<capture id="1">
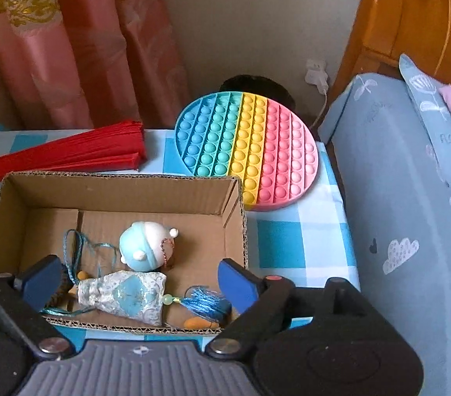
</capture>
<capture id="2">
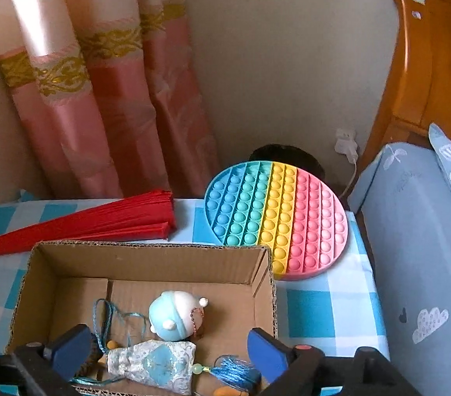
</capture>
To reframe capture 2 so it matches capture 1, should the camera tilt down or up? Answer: Down.
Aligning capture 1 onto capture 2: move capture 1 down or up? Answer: Down.
